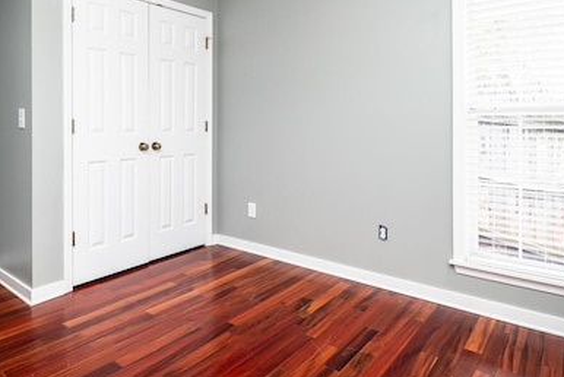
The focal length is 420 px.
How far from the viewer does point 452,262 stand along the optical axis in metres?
2.74

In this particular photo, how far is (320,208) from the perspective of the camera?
336cm

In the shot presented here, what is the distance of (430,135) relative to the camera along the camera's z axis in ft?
9.14

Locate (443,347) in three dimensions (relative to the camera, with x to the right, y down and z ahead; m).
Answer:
(0.84, 0.83, 2.28)

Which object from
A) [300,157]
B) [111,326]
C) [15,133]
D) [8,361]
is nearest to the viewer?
[8,361]

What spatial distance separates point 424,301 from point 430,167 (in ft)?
2.92

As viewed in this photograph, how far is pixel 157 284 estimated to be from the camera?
3.00m

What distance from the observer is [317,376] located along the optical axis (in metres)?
1.96

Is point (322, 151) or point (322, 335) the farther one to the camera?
point (322, 151)

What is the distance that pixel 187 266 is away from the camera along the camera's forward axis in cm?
339

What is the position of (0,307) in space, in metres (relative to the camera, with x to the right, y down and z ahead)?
(-1.79, 0.75, 2.56)

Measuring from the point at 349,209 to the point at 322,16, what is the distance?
4.90 ft

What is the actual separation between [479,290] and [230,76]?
267cm

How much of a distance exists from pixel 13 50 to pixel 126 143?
973 millimetres

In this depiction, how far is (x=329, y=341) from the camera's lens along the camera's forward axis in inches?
89.9

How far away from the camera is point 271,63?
356cm

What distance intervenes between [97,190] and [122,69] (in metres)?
0.94

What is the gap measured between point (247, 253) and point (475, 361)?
6.89 ft

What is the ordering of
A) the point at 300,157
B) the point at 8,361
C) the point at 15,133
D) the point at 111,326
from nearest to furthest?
the point at 8,361
the point at 111,326
the point at 15,133
the point at 300,157

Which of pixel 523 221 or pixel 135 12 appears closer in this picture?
pixel 523 221

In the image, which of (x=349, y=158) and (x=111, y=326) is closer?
(x=111, y=326)

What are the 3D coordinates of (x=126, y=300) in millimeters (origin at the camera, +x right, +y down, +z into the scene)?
(-1032, 735, 2711)

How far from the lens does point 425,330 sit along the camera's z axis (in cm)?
245
